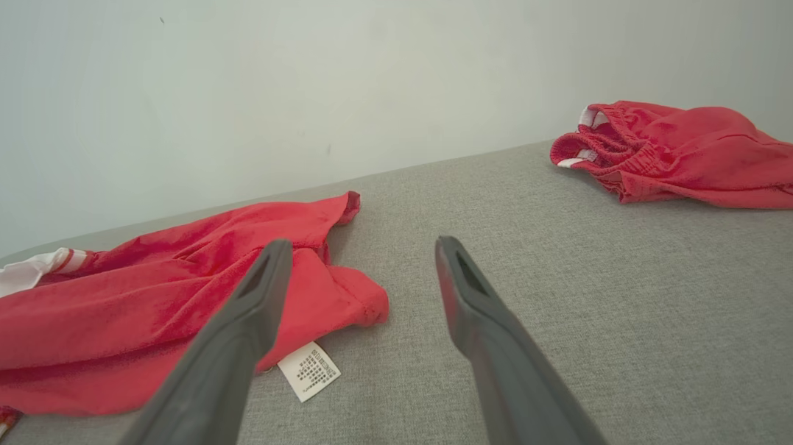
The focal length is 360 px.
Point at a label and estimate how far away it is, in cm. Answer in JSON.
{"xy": [309, 371], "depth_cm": 21.3}
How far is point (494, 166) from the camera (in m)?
0.405
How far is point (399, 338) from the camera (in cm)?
22.0
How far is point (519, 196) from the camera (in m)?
0.327
